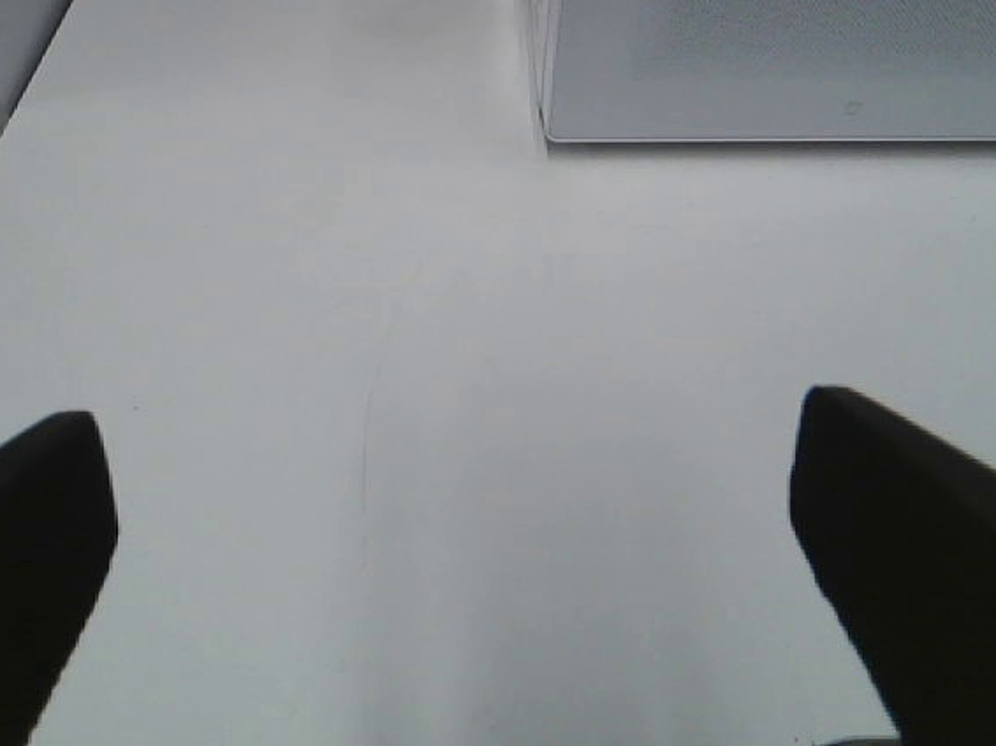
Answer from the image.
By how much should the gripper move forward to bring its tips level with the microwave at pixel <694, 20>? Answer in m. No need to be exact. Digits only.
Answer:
0.38
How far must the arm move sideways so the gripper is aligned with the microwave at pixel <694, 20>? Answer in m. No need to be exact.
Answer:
right: 0.13
